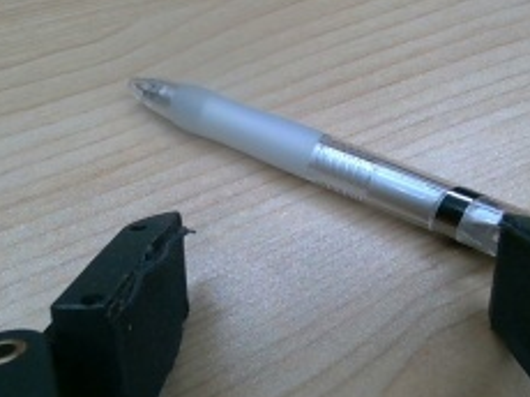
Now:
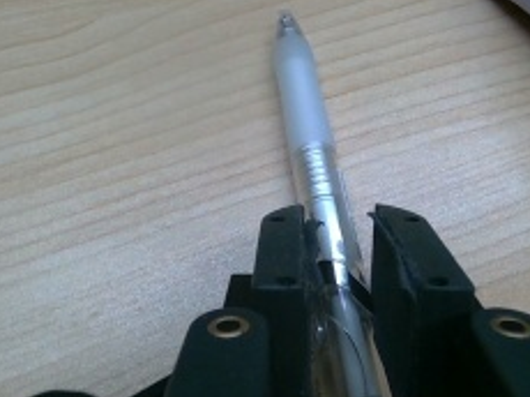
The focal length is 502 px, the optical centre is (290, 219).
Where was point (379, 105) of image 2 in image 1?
[434, 91]
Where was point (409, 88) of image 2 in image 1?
[462, 73]
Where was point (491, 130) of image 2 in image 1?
out of view
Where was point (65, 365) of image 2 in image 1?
hidden
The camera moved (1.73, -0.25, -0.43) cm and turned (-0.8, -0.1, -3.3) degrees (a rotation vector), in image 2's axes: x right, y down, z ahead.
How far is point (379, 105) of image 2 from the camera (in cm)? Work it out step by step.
In image 1: (434, 91)
Lens distortion: small
With the camera's turn undone = (434, 91) rotated by (0.8, 0.1, 3.3) degrees = (443, 92)
Parallax in x = 443 − 379 = 64 px
Pixels from centre = 443 − 290 = 153 px
Depth = (focal length × move right − pixels from centre × move ahead) / parallax = (502 × 1.73 − 153 × (-0.43)) / 64 = (868.46 − (-65.79)) / 64 = 934.25 / 64 = 14.6 cm
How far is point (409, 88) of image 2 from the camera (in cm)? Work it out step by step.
In image 1: (462, 73)
Lens distortion: small
With the camera's turn undone = (462, 73) rotated by (0.8, 0.1, 3.3) degrees = (472, 76)
Parallax in x = 472 − 409 = 63 px
Pixels from centre = 472 − 290 = 182 px
Depth = (focal length × move right − pixels from centre × move ahead) / parallax = (502 × 1.73 − 182 × (-0.43)) / 63 = (868.46 − (-78.26)) / 63 = 946.72 / 63 = 15.0 cm
